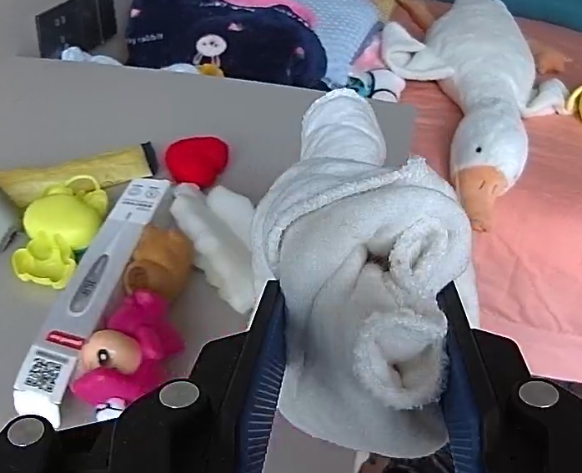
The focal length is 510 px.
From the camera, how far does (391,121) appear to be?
1.456 ft

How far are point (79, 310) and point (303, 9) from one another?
2.083 ft

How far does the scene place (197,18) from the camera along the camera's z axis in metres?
0.681

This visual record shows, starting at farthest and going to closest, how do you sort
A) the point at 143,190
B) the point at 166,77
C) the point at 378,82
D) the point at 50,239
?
the point at 378,82 > the point at 166,77 > the point at 143,190 > the point at 50,239

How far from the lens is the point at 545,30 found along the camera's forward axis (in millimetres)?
1573

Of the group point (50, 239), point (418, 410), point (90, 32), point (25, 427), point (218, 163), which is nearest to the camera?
point (25, 427)

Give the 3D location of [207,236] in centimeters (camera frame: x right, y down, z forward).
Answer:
(-4.5, 0.0, 27.5)

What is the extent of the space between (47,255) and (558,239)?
813 mm

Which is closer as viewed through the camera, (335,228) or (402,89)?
(335,228)

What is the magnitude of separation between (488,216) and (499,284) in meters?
0.179

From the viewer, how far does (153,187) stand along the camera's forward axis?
0.318 m

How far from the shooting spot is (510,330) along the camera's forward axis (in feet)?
3.148

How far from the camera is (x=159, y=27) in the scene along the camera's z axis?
2.251ft

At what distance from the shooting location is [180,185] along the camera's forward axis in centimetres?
33.6

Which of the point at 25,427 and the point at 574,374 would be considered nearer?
the point at 25,427

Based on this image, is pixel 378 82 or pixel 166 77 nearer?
pixel 166 77

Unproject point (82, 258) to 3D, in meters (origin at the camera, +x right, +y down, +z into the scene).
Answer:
(-0.115, 0.014, 0.269)

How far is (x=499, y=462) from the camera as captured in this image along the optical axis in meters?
0.067

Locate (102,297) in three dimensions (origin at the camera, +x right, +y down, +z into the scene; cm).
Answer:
(-9.6, 3.2, 24.9)

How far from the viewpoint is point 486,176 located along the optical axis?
2.596 ft

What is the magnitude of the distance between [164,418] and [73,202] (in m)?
0.250

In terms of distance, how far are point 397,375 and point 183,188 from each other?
0.829 ft

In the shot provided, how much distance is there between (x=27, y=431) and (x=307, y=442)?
17.0cm
